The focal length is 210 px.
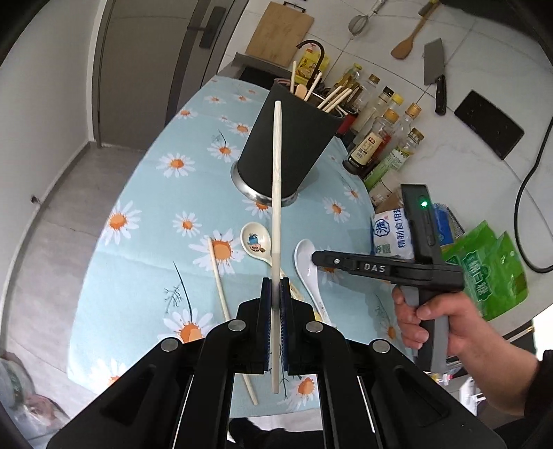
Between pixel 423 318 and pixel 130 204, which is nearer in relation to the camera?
pixel 423 318

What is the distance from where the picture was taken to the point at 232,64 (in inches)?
32.47

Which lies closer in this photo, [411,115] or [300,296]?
[300,296]

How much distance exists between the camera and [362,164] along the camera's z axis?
1.655 feet

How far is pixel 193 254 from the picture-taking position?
0.230m

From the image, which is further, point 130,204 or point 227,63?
point 227,63

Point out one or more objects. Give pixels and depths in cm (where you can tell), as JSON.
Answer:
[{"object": "black utensil holder", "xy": [286, 144]}, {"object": "salt bag", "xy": [392, 238], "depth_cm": 36.9}, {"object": "daisy tablecloth", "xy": [143, 214], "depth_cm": 22.9}]

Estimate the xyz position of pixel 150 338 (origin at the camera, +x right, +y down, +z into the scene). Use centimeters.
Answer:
(-11.9, 10.7, 15.6)

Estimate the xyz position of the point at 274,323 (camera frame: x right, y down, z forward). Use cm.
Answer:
(-0.1, 6.0, 12.1)

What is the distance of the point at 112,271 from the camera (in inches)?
6.85

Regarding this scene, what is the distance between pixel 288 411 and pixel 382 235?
0.335m

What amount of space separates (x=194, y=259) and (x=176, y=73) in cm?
132.3

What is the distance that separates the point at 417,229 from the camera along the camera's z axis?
177 millimetres

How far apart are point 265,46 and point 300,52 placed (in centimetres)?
19.2

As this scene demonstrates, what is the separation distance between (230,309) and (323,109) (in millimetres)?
294

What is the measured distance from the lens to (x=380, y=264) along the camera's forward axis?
188mm

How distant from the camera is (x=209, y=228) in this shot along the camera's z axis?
260 mm

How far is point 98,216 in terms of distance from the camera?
3.244ft
